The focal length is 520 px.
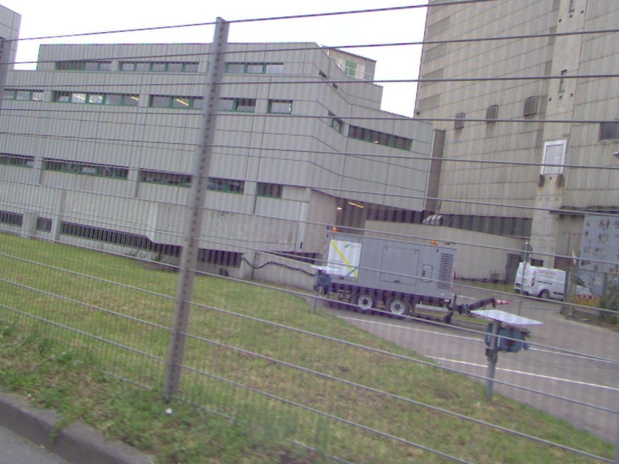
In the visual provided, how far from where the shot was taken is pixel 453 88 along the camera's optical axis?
264 centimetres

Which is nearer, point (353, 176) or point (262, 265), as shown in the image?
point (262, 265)

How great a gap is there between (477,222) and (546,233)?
13.6m

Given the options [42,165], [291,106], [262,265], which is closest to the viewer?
[262,265]

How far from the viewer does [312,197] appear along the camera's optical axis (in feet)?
85.0

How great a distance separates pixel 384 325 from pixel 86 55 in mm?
11566

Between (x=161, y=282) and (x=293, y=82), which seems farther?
(x=161, y=282)

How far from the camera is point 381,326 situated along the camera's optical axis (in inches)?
549

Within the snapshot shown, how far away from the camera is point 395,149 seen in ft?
99.1

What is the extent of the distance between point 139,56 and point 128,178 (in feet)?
87.0

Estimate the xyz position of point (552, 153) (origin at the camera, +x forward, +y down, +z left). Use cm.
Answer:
(3923, -578, -1845)

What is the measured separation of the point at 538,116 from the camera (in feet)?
7.89

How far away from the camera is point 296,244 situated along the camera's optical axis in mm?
24916

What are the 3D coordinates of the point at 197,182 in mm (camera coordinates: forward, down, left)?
(3368, -315, 737)

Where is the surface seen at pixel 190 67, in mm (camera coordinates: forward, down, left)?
(3429, -1059, 800)

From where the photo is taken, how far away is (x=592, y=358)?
13884 mm

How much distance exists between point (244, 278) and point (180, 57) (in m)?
17.5

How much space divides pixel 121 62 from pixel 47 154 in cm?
3118

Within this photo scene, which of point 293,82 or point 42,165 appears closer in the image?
point 293,82

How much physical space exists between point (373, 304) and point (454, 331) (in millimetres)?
2483

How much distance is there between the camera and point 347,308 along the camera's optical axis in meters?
16.7

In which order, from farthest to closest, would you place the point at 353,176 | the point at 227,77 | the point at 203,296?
the point at 353,176 > the point at 203,296 > the point at 227,77

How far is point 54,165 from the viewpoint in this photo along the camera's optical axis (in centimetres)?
3440
